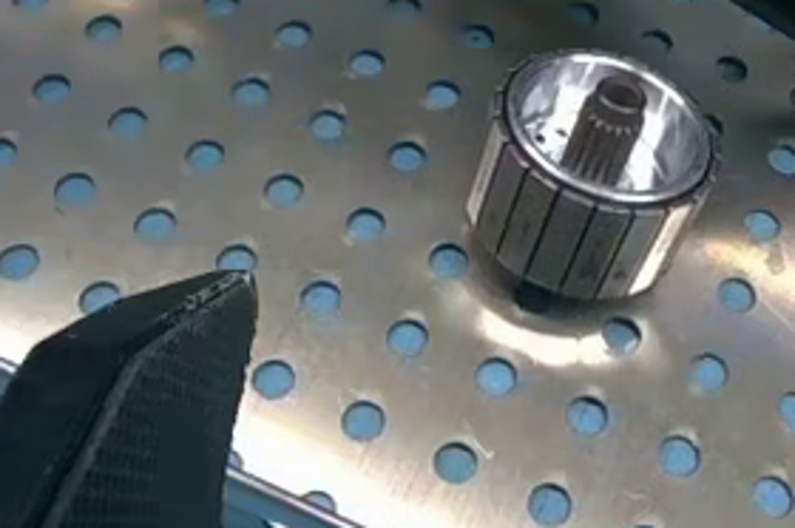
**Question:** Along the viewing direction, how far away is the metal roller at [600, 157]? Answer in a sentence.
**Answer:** Its depth is about 16.5 cm.

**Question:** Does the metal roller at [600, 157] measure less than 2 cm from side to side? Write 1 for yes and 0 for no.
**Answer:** 0

